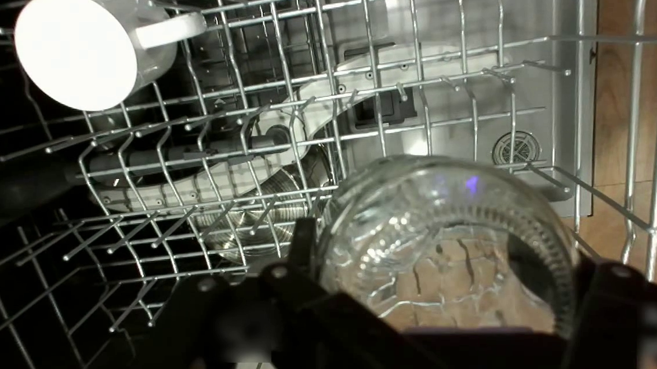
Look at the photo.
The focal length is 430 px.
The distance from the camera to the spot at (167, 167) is 41.8 centimetres.
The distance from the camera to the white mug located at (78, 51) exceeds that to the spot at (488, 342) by 21.4 centimetres.
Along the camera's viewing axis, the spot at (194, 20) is 32.7 centimetres out.
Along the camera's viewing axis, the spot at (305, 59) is 80.8 centimetres out.
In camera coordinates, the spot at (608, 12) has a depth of 70.6 centimetres.
